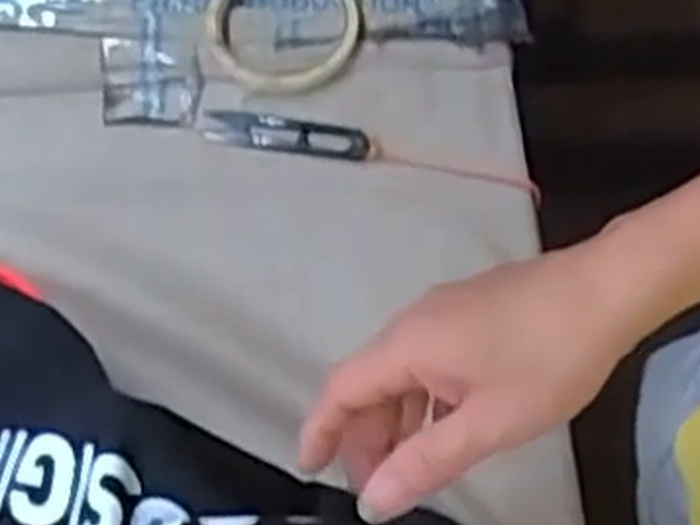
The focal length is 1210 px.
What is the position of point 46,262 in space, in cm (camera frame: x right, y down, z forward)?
(-17.0, 0.0, 68.9)

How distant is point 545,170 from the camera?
1.31 m

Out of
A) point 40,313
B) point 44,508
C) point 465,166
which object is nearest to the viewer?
point 44,508

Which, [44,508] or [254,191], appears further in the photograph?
[254,191]

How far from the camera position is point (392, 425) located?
1.733ft

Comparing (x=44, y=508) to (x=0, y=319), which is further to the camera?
(x=0, y=319)

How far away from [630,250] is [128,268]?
331mm

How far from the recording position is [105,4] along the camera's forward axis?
75.7 centimetres

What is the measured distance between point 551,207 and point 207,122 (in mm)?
640

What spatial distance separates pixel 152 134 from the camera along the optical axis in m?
0.73

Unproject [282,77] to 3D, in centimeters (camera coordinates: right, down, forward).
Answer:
(-4.0, -11.1, 73.0)

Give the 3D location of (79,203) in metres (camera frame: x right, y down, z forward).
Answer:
(-0.155, -0.034, 0.706)

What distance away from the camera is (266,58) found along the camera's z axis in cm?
74.0

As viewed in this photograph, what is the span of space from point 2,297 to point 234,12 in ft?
0.74

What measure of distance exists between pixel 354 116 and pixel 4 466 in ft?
0.93

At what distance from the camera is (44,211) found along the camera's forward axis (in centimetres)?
70.2

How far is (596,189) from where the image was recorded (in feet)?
4.28

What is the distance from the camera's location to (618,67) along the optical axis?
1372mm

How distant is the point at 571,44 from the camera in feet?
4.48

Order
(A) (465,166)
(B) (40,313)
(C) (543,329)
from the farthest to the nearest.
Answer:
(A) (465,166), (B) (40,313), (C) (543,329)

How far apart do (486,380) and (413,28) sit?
1.116ft

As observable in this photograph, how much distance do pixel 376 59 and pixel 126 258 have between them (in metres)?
0.19
